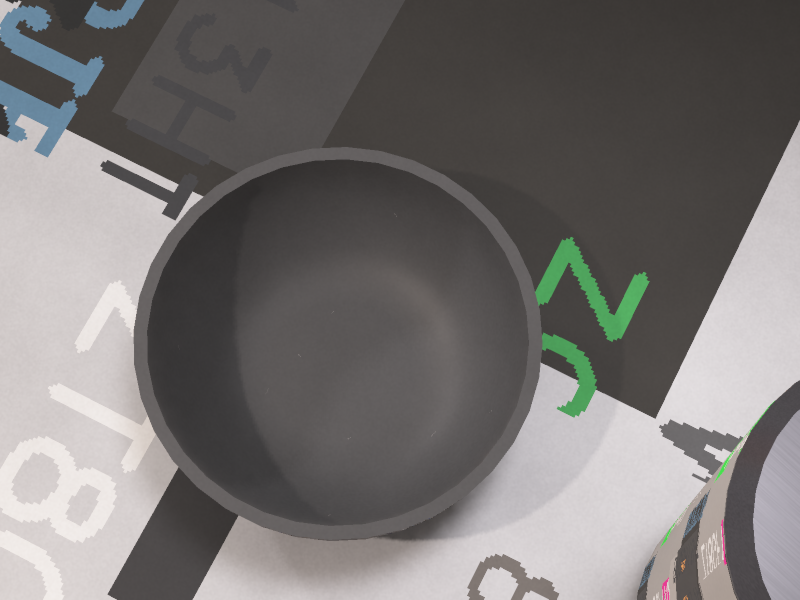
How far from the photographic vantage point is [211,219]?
428 millimetres

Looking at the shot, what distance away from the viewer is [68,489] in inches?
17.13

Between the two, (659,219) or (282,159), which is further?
(659,219)

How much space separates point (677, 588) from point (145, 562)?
0.13m

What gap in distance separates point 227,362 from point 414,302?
1.83 inches

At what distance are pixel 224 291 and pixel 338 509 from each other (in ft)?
0.19

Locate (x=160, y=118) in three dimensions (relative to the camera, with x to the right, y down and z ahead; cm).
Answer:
(-5.9, -4.5, 46.3)

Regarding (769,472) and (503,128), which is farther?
(503,128)

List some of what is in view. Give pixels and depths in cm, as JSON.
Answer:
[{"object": "bowl", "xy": [337, 343], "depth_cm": 44.2}]

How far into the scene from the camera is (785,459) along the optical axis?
315 mm

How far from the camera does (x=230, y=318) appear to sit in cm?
44.1

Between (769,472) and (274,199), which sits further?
(274,199)

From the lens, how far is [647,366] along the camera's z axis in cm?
44.6

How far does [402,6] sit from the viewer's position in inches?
18.64

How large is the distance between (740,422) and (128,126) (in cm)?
16.5

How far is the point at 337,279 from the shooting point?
447mm

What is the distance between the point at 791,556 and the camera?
1.016ft

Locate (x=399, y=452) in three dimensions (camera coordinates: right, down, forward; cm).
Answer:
(0.0, 3.5, 43.4)
